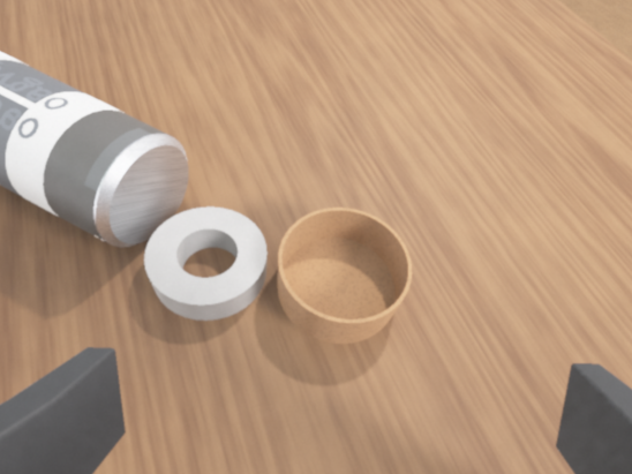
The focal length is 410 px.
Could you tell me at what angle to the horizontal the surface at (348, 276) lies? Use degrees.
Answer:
0
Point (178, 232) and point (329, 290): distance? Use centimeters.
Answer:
9.1
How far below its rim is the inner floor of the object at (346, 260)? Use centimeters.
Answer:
2.7
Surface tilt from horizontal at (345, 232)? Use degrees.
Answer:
87
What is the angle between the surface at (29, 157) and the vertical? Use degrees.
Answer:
42
